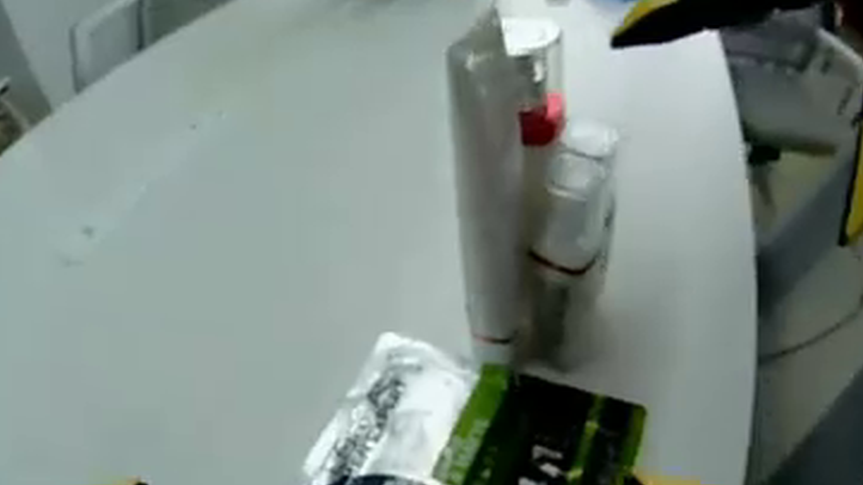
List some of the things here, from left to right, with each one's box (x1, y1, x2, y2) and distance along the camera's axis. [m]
clear jar: [502, 17, 562, 105], 0.193 m
clear plastic bottle: [528, 119, 619, 368], 0.204 m

